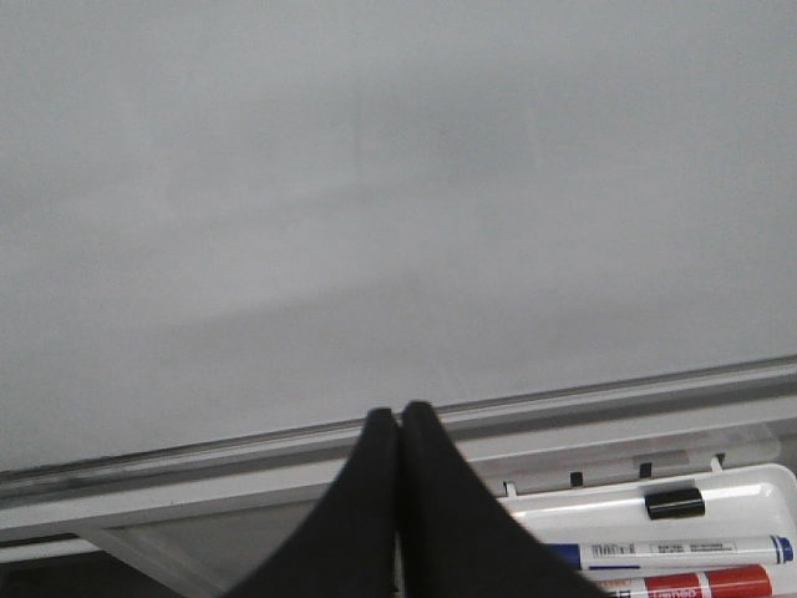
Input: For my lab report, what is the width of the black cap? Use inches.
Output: 0.6 inches.
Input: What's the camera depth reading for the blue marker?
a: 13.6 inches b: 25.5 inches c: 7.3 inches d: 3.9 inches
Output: a
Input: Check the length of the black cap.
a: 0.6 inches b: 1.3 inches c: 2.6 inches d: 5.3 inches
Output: b
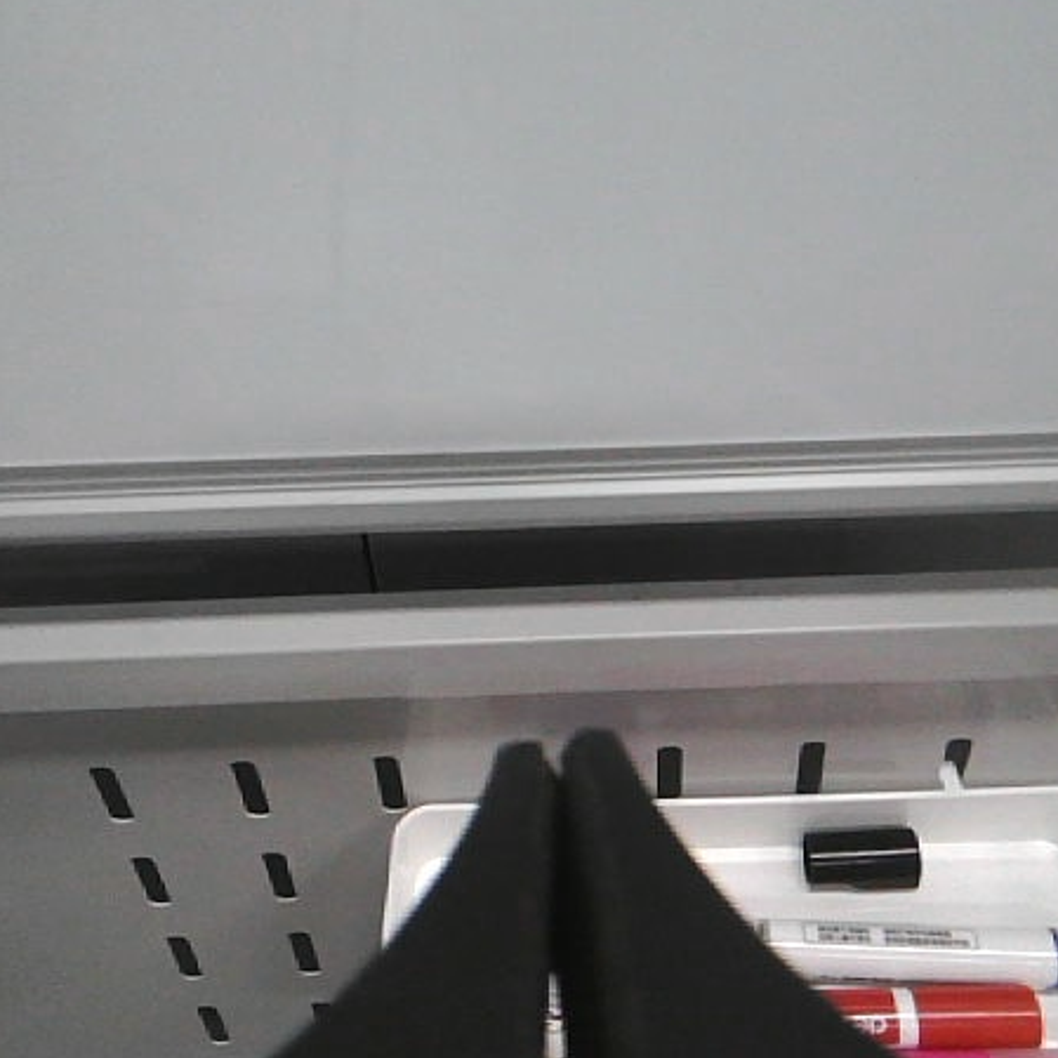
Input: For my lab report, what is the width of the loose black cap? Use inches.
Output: 0.7 inches.
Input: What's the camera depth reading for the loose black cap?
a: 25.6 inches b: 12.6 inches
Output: b
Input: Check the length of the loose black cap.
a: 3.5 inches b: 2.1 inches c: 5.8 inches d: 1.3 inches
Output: d
